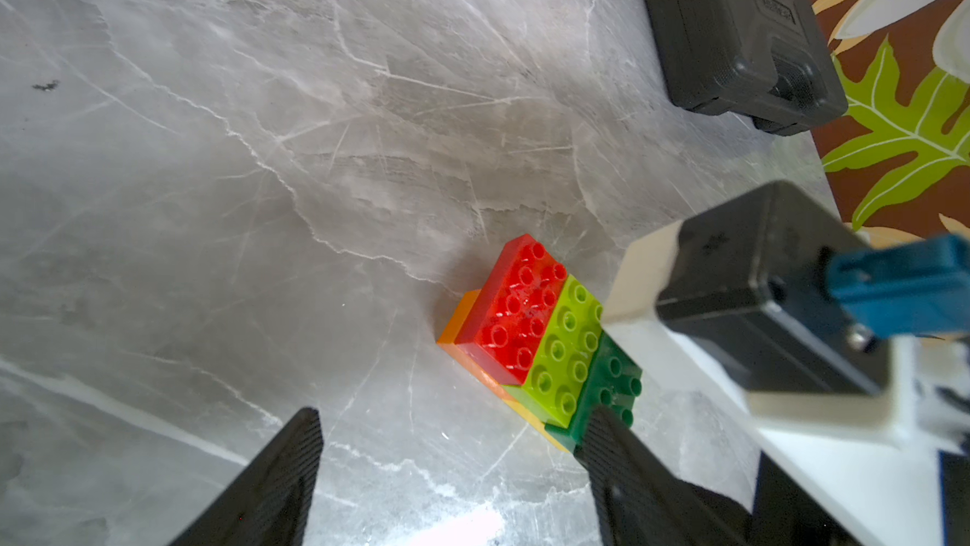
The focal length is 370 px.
How far forward of the tool tip is the black case at 742,45, along the tool axis? [centimeters]
It's 28.1cm.
how far to strafe and how far to raise or lower to aim at the black case at 742,45
[centimeters]
Shift 24.6cm to the right and 7.1cm up.
For alignment with the lime green brick at 548,392, what lateral step should the arm take? [centimeters]
About 4.5cm to the right.
